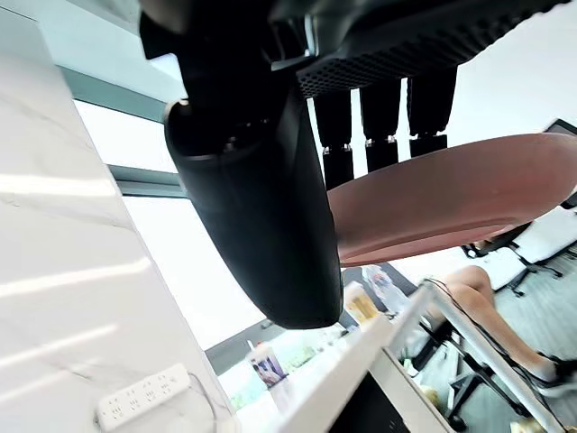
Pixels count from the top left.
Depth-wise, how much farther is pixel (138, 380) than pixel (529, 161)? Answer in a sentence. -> The offset in depth of pixel (138, 380) relative to pixel (529, 161) is 57.6 centimeters.
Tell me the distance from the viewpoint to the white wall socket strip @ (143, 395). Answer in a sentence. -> From the viewpoint of this photo, the white wall socket strip @ (143, 395) is 63.6 centimeters away.
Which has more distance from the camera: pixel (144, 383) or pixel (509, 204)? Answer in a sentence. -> Out of pixel (509, 204) and pixel (144, 383), the one further from the camera is pixel (144, 383).
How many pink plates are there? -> One
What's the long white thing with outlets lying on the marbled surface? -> A power strip
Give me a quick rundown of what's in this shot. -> A black robotic hand is holding a pinkish plate above a white marbled table, with a power strip, a cup, windows and a seated person's legs in view.
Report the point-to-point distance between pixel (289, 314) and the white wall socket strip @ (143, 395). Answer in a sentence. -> Measured point to point, pixel (289, 314) and the white wall socket strip @ (143, 395) are 74.3 centimeters apart.
